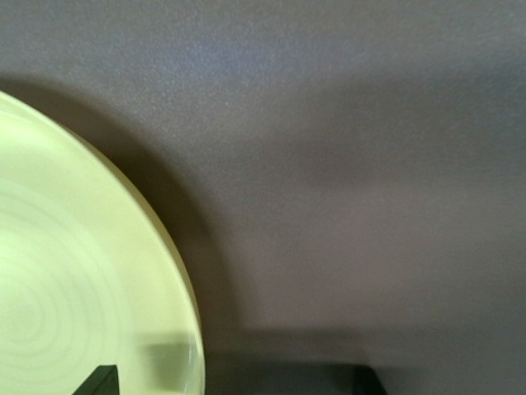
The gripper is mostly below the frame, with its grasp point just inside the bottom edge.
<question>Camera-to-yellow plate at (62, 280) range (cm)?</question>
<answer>Around 14.3 cm</answer>
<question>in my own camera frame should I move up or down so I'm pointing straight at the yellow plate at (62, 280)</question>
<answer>Up</answer>
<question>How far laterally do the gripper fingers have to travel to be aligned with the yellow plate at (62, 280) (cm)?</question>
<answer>6.3 cm to the left</answer>
